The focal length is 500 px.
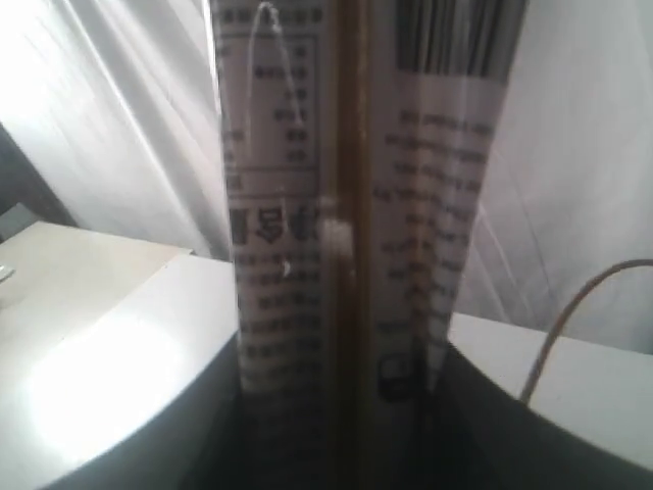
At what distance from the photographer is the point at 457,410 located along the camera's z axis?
0.077 metres

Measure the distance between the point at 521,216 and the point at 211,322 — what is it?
463 mm

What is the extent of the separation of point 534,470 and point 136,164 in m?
1.160

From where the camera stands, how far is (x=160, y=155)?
1.032m

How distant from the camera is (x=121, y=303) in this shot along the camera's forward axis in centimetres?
93.7

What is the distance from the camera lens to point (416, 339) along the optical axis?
0.084 m

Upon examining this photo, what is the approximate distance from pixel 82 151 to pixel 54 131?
8.3 cm

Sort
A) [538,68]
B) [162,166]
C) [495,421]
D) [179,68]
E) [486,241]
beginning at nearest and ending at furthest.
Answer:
1. [495,421]
2. [538,68]
3. [486,241]
4. [179,68]
5. [162,166]

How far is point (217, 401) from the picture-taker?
8.3cm

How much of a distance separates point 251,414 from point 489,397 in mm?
39

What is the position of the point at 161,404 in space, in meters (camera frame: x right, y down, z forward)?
(-0.210, 0.233, 0.648)

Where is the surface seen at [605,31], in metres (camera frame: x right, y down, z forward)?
(0.221, -0.151, 0.401)

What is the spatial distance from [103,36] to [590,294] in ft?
2.741

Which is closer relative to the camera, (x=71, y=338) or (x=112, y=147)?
(x=71, y=338)

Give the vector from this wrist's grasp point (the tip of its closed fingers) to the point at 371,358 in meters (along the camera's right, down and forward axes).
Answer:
(0.006, -0.011, -0.036)

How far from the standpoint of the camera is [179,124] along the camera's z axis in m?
0.921

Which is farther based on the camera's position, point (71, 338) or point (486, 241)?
point (71, 338)

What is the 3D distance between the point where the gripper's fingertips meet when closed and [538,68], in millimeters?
420

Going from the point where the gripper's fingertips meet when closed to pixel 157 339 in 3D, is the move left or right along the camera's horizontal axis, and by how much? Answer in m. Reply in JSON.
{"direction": "left", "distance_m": 0.261}

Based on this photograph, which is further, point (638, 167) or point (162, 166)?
point (162, 166)

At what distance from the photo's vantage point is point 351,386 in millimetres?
85

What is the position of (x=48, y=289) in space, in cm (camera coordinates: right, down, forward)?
(-62.6, 15.1, 114.6)

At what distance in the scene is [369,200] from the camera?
79mm

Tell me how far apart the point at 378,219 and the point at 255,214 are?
19 millimetres

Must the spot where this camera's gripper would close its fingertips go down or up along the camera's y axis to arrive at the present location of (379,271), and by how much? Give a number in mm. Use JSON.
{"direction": "up", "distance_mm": 26}

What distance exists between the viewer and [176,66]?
81.5 cm

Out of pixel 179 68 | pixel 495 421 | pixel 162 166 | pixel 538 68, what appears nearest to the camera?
pixel 495 421
